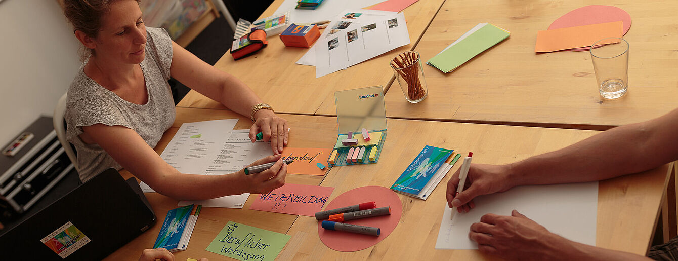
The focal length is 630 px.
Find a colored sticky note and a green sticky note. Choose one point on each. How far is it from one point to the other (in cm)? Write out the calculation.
Colored sticky note: at (577, 36), depth: about 146.6 cm
Green sticky note: at (468, 47), depth: about 157.0 cm
Difference in the image plane: about 23.3 cm
Depth difference = 157.0 - 146.6 = 10.4 cm
Straight-line distance = sqrt(difference in the image plane^2 + depth difference^2) = sqrt(23.3^2 + 10.4^2) = 25.5 cm
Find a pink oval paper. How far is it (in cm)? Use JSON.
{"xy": [374, 221], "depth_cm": 120.7}
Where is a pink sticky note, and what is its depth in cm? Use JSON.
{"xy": [293, 199], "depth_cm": 132.8}
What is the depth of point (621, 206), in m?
1.07
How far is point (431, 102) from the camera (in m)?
1.45
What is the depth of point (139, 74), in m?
1.69
